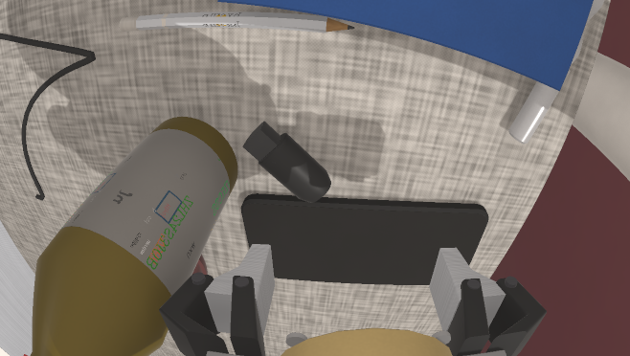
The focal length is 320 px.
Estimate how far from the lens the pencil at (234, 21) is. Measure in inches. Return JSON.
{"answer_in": 4.9}

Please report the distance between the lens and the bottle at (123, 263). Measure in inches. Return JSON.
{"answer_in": 3.5}

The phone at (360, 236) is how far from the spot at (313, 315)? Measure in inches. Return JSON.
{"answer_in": 4.4}

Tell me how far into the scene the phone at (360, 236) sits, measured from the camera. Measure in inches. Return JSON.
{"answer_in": 7.3}

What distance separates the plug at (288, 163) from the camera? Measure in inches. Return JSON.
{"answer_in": 5.9}

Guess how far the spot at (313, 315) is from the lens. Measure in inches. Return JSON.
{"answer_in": 10.0}

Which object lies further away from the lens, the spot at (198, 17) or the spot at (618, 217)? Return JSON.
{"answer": "spot at (618, 217)"}

